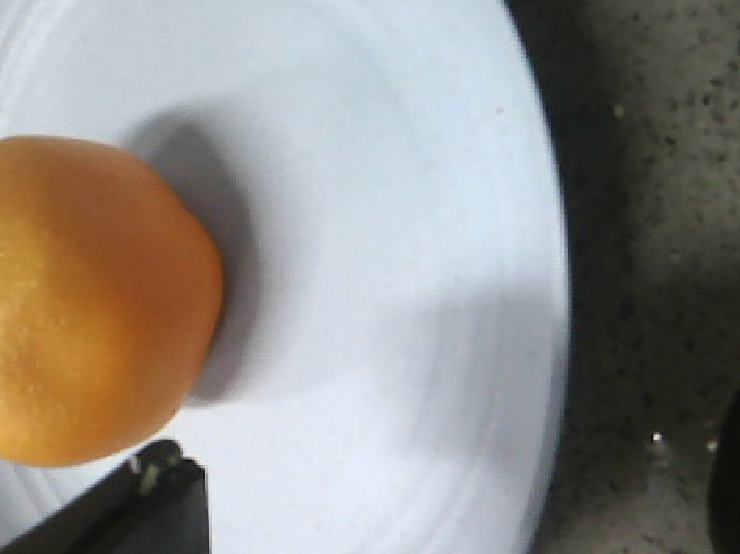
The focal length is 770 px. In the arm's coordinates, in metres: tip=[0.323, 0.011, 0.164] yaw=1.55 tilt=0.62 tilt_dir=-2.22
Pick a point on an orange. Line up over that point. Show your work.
Orange: pixel (83, 275)
Going straight down, the gripper lands at: (523, 455)
Offset right in the image ≈ -0.088 m
Offset up in the image ≈ 0.034 m
Image right, in the arm's axes = (cos(yaw), sin(yaw)) = (cos(1.55), sin(1.55)) = (0.021, 1.000)
Image up, in the arm's axes = (-sin(yaw), cos(yaw)) = (-1.000, 0.021)
Move = offset right × image right + offset up × image up = -0.088 × (0.021, 1.000) + 0.034 × (-1.000, 0.021) = (-0.036, -0.087) m
Goal = tip + move = (0.323, 0.011) + (-0.036, -0.087) = (0.287, -0.076) m
Length of the move = √((-0.036)² + (-0.087)²) = 0.094 m
Lined up already (within 0.02 m)? 0.094 ≥ 0.02, so no
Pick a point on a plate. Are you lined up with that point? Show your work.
Plate: pixel (322, 80)
Going straight down, the gripper lands at: (523, 455)
Offset right in the image ≈ -0.060 m
Offset up in the image ≈ 0.080 m
Image right, in the arm's axes = (cos(yaw), sin(yaw)) = (cos(1.55), sin(1.55)) = (0.021, 1.000)
Image up, in the arm's axes = (-sin(yaw), cos(yaw)) = (-1.000, 0.021)
Move = offset right × image right + offset up × image up = -0.060 × (0.021, 1.000) + 0.080 × (-1.000, 0.021) = (-0.081, -0.058) m
Goal = tip + move = (0.323, 0.011) + (-0.081, -0.058) = (0.242, -0.047) m
Length of the move = √((-0.081)² + (-0.058)²) = 0.100 m
Lined up (within 0.02 m)? 0.100 ≥ 0.02, so no
